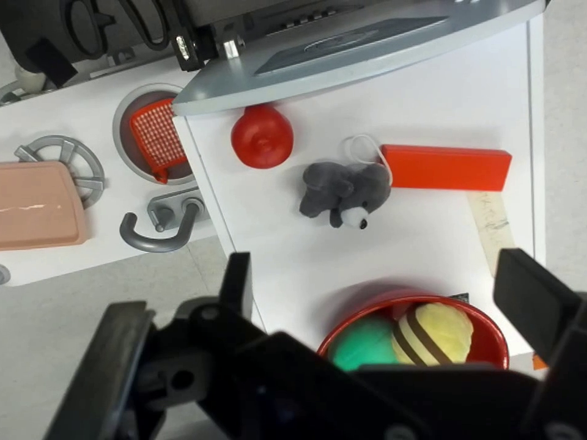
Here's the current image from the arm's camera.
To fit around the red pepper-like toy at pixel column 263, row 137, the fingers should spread 3.8 cm.
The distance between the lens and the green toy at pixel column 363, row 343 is 35.1 cm.
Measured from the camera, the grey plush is 30.3 cm away.
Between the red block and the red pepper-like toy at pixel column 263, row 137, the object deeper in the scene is the red block.
